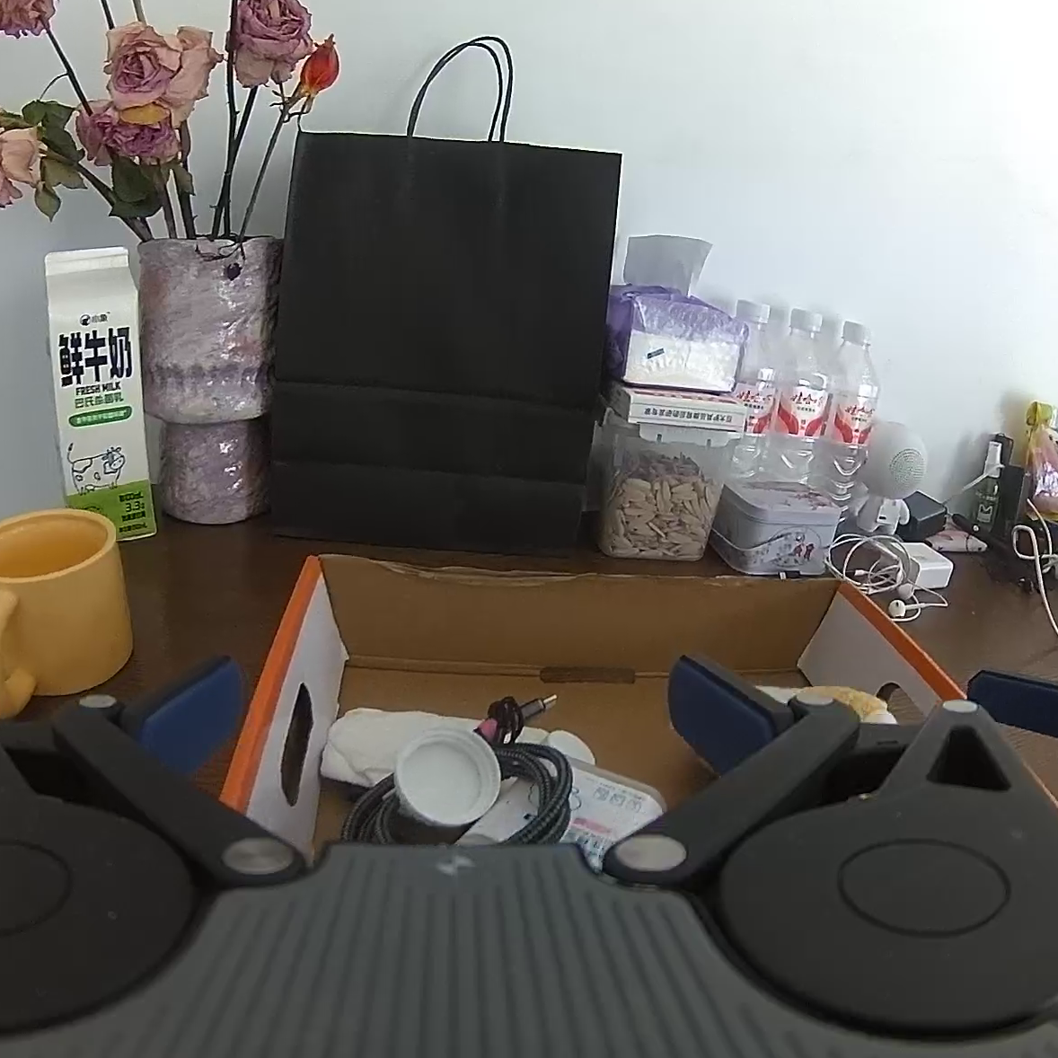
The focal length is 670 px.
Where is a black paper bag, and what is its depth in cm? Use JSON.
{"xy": [448, 270], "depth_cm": 48.8}
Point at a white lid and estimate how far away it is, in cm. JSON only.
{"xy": [448, 773], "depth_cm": 24.0}
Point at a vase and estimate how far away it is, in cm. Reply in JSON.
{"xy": [208, 295], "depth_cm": 47.3}
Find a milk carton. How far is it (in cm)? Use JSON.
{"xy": [89, 286], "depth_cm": 43.4}
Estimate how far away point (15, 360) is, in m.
0.604
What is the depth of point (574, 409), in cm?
51.2
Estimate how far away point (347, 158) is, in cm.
46.3
